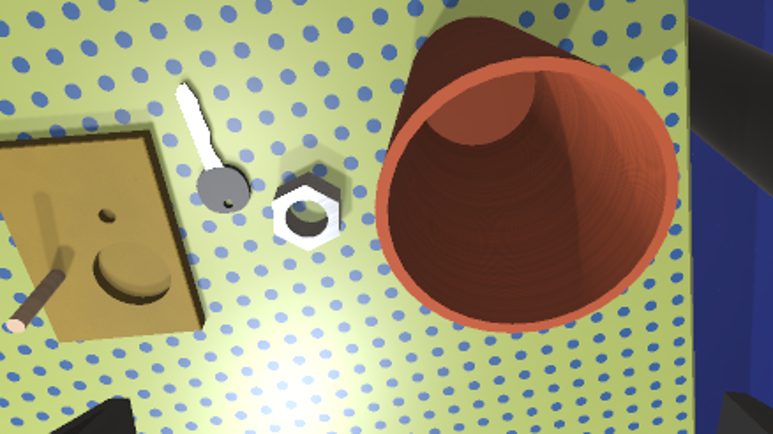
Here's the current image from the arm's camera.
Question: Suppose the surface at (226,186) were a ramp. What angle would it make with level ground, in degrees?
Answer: 0

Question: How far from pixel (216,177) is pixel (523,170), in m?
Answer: 0.121

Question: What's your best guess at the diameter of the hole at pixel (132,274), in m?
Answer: 0.031

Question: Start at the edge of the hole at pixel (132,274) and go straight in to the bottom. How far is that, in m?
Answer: 0.006

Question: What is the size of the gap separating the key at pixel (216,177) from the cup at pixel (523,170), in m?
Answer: 0.072

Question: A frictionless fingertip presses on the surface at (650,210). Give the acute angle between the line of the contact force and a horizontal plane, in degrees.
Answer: 6

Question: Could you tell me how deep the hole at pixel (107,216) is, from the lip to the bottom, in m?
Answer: 0.005

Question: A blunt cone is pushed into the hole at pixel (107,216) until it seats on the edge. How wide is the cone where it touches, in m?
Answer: 0.007

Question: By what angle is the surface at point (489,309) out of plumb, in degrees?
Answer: 6

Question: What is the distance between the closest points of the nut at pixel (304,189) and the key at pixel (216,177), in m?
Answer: 0.011

